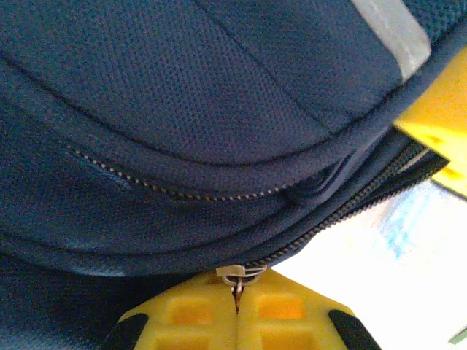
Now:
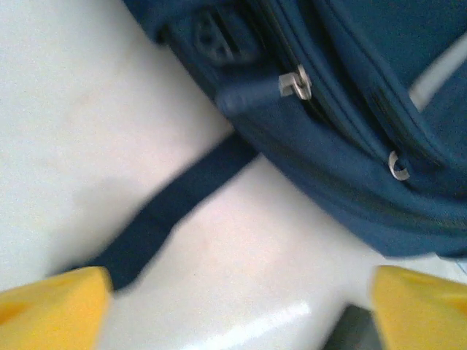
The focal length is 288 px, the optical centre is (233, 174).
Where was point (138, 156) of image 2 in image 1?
out of view
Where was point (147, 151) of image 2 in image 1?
out of view
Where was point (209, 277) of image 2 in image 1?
out of view
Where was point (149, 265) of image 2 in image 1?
out of view
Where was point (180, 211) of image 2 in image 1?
out of view
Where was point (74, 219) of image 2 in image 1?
out of view
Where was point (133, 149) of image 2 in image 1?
out of view
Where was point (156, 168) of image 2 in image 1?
out of view
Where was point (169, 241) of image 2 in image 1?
out of view
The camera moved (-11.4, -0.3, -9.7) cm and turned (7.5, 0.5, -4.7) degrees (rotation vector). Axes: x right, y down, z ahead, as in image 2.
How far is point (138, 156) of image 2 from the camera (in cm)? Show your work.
In image 1: out of view, so can't triangulate
Depth ≈ 16.4 cm
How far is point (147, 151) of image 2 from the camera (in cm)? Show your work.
In image 1: out of view, so can't triangulate
Depth ≈ 16.6 cm
